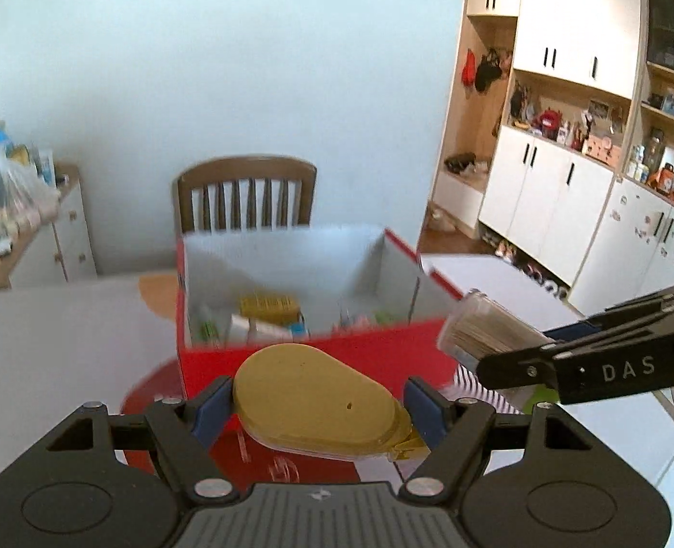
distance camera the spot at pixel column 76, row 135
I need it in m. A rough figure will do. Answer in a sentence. The camera sees the spot at pixel column 76, row 135 at a depth of 0.81 m.
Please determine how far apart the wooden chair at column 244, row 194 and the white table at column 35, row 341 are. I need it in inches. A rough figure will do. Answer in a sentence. The Euclidean distance from the wooden chair at column 244, row 194 to the white table at column 35, row 341 measures 35 in.
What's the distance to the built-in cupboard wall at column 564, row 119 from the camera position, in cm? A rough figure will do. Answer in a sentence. Relative to the camera, the built-in cupboard wall at column 564, row 119 sits at a depth of 209 cm.
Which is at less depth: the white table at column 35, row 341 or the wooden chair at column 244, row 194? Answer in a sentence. Weighing the white table at column 35, row 341 against the wooden chair at column 244, row 194 for camera distance, the nearer is the white table.
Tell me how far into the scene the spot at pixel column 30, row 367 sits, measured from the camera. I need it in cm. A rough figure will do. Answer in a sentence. Along the camera's viewing axis, the spot at pixel column 30, row 367 is 30 cm out.
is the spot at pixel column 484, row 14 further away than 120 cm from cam Yes
